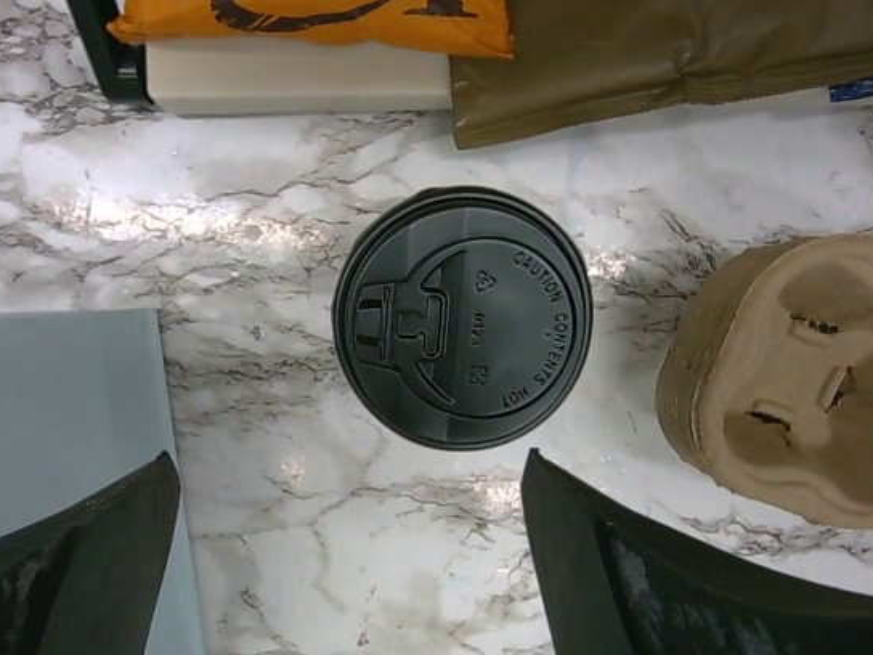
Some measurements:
Query: What left-right shift would put the TCP in line with the orange chip packet @ column 467, row 28? Use m. Digits only. Count right as positive.
Result: +0.045
Query: Along the gripper's pointing direction, how far is the fingertip plane from the orange chip packet @ column 467, row 28? Use m. Digits only.
Result: 0.190
Query: Can you confirm the black lid @ column 462, row 309 lies to the right of the end effector? Return a boolean.
Result: True
Query: Going 0.1m along the direction the fingers point: short of the black lid @ column 462, row 309 still? Return a boolean.
Result: False
